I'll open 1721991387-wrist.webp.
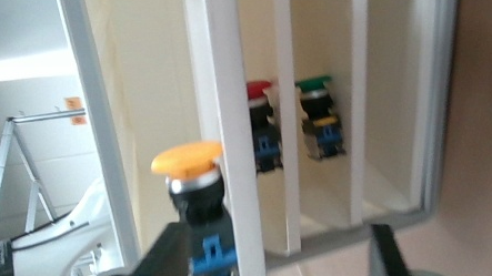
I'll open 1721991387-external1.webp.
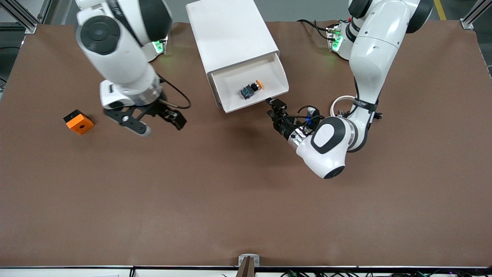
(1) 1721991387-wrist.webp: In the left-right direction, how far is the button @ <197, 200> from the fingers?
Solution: Approximately 2.1 inches left.
